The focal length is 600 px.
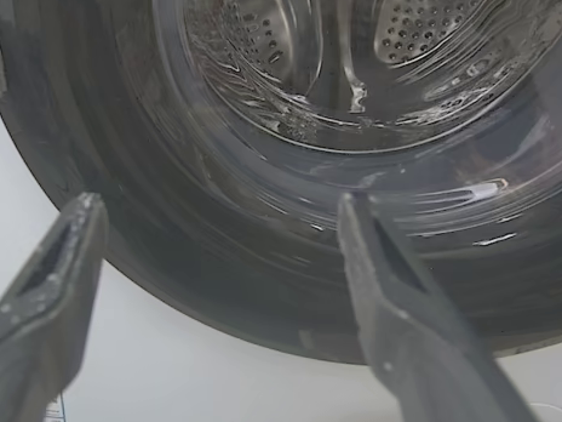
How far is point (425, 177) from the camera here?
44.4 centimetres

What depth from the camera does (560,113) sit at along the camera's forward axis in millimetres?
409

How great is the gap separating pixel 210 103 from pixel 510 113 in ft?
0.697

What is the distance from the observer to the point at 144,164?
1.252 ft

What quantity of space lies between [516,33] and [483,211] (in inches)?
4.87

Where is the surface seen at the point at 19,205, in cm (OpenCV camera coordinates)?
(-19.1, -0.4, 42.5)

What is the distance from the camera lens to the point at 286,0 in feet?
1.284

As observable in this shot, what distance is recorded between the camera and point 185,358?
534mm

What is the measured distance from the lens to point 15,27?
313mm

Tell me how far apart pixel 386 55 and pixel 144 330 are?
300mm

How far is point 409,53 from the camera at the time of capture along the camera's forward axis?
0.420 meters

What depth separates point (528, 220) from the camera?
1.368 ft

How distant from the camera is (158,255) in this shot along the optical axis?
409mm

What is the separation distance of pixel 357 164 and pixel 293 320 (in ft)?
0.412

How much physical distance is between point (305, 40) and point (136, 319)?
26.9 cm

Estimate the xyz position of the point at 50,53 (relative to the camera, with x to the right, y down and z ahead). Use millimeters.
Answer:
(-131, -90, 327)

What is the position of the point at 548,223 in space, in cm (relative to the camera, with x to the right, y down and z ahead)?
(18.0, 0.8, 41.3)
